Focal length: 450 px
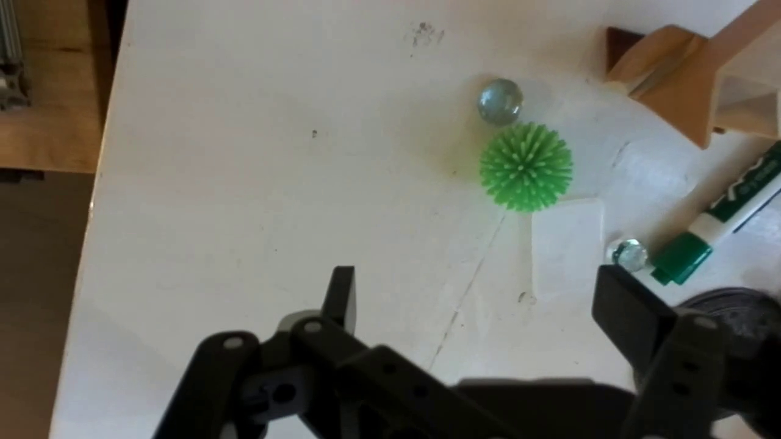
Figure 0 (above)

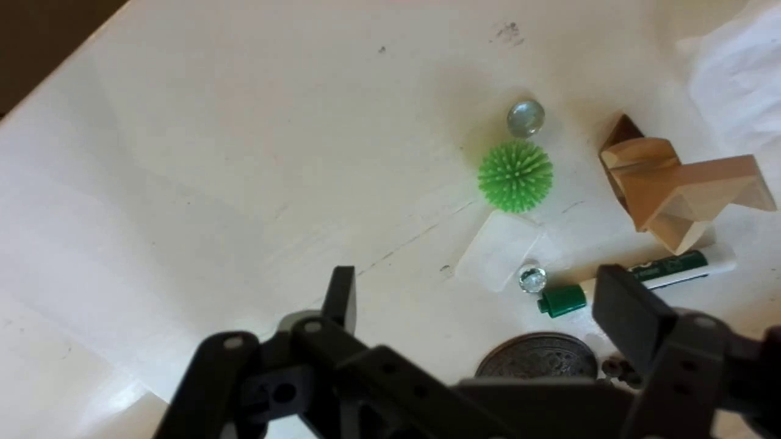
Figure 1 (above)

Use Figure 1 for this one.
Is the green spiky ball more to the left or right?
right
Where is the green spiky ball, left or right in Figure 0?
right
